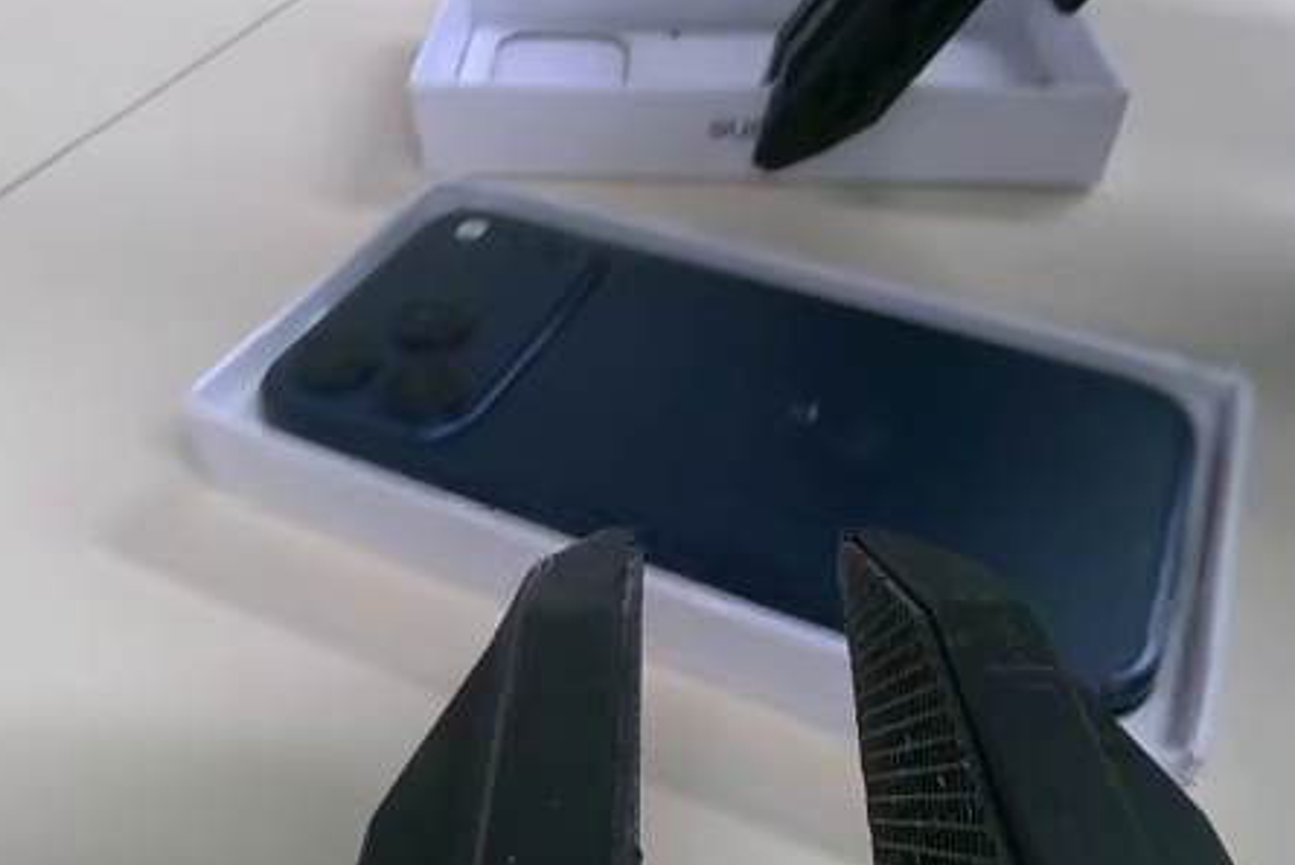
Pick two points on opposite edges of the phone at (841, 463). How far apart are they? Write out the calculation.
Actual span ≈ 15.1 cm
Edge pixels: (327, 317), (1178, 560)
Span in pixels = √((1178 - 327)² + (560 - 317)²) = 885 px
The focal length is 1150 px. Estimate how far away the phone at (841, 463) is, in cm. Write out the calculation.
Distance from the camera = focal length × actual span / span in pixels = 1150 × 15.1 / 885 = 19.6 cm
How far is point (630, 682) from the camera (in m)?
0.072
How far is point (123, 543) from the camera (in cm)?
20.4
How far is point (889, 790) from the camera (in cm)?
8.3
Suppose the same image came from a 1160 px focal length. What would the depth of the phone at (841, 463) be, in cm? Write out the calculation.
Distance from the camera = focal length × actual span / span in pixels = 1160 × 15.1 / 885 = 19.8 cm
